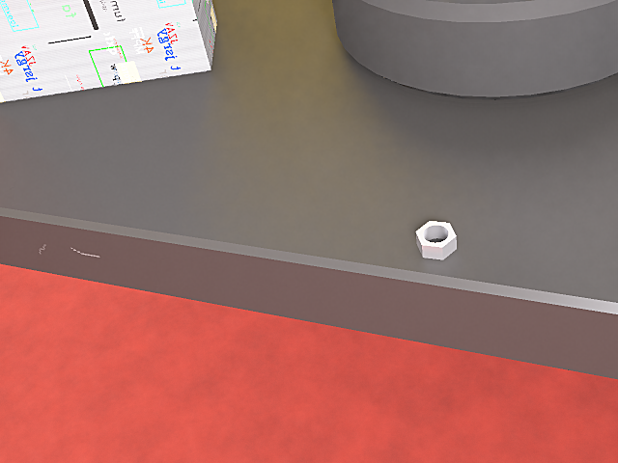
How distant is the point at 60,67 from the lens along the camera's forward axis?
0.30 meters

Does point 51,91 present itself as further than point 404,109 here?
Yes

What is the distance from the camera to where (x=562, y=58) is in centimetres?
24.7

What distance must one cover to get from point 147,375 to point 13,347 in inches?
9.30

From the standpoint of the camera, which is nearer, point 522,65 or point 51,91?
point 522,65

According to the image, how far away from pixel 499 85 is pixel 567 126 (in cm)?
2.5

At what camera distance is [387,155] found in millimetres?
251

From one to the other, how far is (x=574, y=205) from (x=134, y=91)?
169 mm

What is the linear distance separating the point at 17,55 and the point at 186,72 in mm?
63

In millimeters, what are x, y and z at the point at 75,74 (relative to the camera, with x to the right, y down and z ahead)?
(-89, -60, 304)

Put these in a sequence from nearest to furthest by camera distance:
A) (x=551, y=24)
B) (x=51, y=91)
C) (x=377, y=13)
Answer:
(x=551, y=24) < (x=377, y=13) < (x=51, y=91)

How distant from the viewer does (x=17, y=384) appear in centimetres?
115.0

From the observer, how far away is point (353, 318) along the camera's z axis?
0.767 ft

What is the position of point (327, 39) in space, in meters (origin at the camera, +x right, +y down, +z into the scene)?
(0.007, -0.075, 0.309)

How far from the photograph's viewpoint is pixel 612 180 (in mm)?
226

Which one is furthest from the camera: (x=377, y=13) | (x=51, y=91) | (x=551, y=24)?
(x=51, y=91)

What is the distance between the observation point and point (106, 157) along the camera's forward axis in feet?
0.90

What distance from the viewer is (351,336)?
1.12m

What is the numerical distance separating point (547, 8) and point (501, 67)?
2.2 centimetres

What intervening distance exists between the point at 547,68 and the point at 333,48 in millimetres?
87

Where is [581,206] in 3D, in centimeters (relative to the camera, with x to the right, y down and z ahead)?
(7.6, -0.7, 22.1)

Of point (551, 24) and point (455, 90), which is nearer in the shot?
point (551, 24)

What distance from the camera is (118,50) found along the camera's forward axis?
298mm
